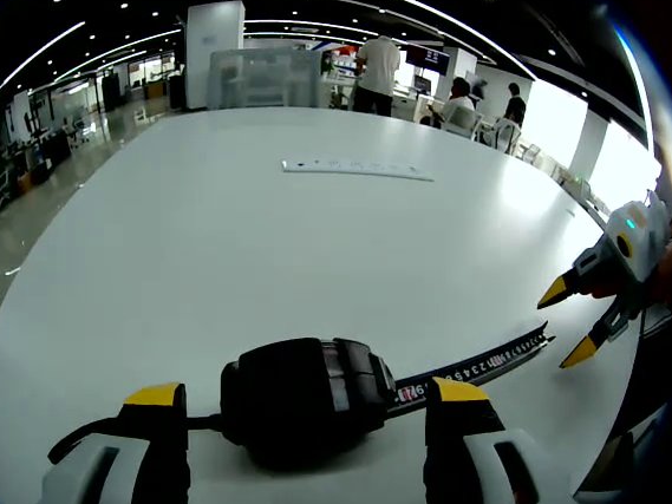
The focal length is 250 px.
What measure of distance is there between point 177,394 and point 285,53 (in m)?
1.125

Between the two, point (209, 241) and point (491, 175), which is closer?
point (209, 241)

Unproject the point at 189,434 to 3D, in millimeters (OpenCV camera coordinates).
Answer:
(-93, 119, 110)

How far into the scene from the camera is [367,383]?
0.091m

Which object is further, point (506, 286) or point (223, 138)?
point (223, 138)

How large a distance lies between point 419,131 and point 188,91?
5.210 metres

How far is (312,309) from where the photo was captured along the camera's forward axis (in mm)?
202

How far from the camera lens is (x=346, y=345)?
9.8 cm

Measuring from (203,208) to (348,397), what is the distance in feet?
0.927

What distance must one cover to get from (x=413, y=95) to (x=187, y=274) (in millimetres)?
4207

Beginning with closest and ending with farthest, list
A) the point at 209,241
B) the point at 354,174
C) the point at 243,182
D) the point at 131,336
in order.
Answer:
the point at 131,336 → the point at 209,241 → the point at 243,182 → the point at 354,174

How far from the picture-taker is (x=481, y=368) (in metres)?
0.175

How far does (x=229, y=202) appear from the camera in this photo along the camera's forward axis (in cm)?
29.5

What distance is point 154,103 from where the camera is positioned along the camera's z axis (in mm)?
3601

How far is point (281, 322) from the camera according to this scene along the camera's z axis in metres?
0.188

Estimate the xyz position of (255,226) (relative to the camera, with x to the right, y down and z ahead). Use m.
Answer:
(-0.089, -0.029, 0.269)

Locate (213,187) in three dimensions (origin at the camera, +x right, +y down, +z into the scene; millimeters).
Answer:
(-172, -94, 318)

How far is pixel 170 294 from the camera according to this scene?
185 millimetres

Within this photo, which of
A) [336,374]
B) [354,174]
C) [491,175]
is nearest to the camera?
[336,374]

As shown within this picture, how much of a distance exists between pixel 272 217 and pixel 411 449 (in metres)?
0.266

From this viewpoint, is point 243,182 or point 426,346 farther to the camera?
point 243,182

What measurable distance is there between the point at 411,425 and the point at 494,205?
1.467ft

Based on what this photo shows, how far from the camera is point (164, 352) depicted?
0.148 metres
